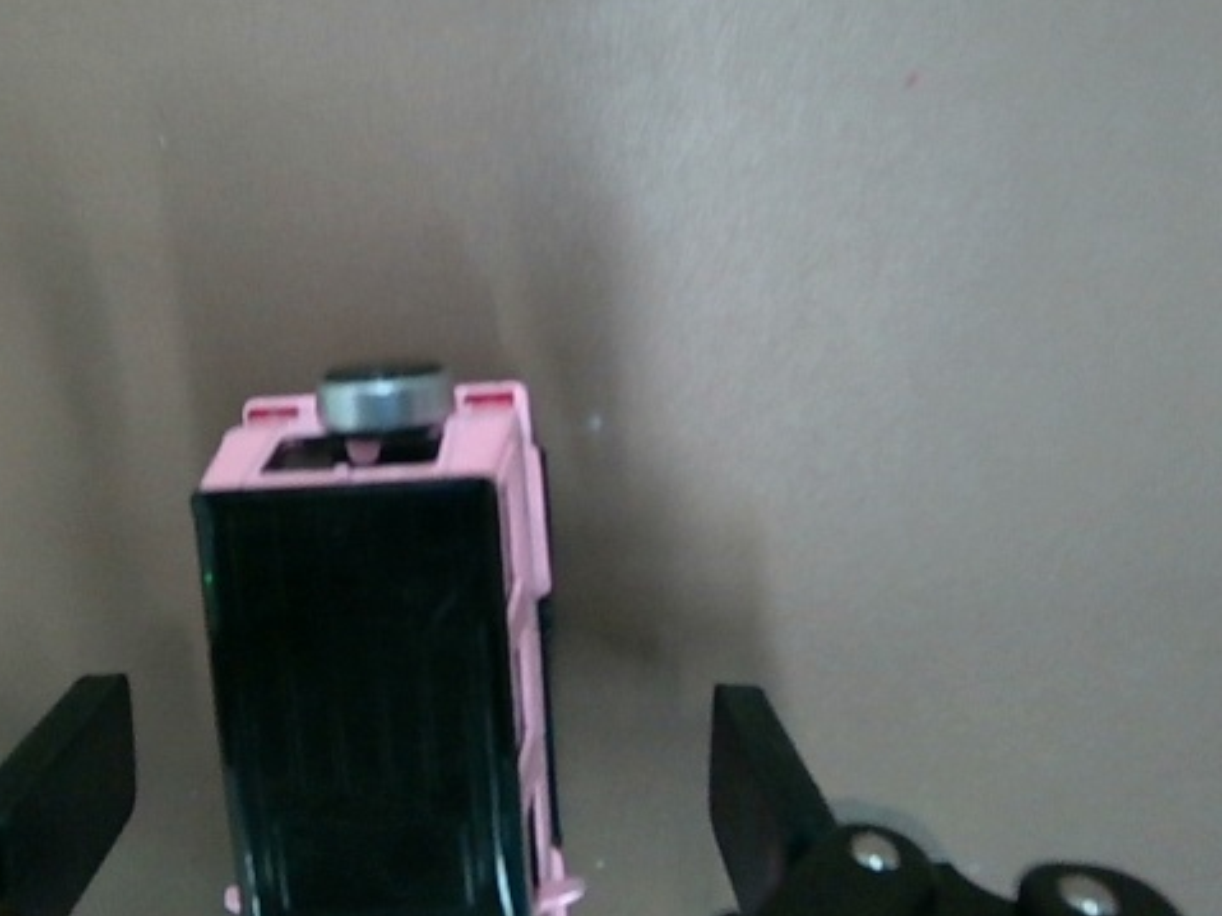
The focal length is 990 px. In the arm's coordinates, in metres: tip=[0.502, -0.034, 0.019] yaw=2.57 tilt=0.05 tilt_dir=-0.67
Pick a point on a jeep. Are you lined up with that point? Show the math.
Jeep: pixel (373, 690)
Going straight down, the gripper lands at: (431, 707)
Offset right in the picture: about -0.005 m
Offset up in the picture: about 0.016 m
Picture right, in the arm's axes = (cos(yaw), sin(yaw)) = (cos(2.57), sin(2.57)) = (-0.841, 0.541)
Picture up, in the arm's axes = (-sin(yaw), cos(yaw)) = (-0.541, -0.841)
Move = offset right * picture right + offset up * picture up = -0.005 * (-0.841, 0.541) + 0.016 * (-0.541, -0.841) = (-0.004, -0.016) m
Target = tip + move = (0.502, -0.034) + (-0.004, -0.016) = (0.498, -0.050) m
Length of the move = sqrt((-0.004)^2 + (-0.016)^2) = 0.016 m
Lined up (within 0.02 m)? 0.016 < 0.02, so yes
